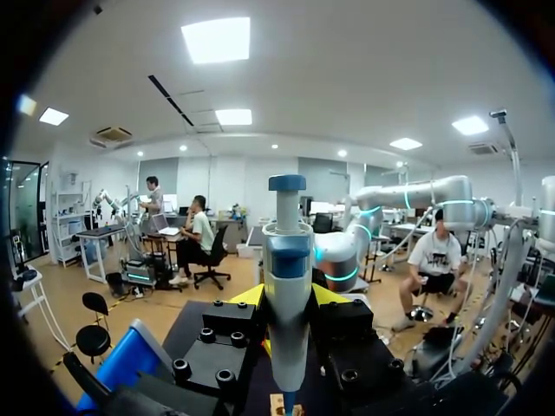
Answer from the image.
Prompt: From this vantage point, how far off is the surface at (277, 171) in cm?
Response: 538

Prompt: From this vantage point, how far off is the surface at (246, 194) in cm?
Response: 524

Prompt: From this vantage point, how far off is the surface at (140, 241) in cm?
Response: 222

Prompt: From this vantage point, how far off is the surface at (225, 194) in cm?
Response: 504

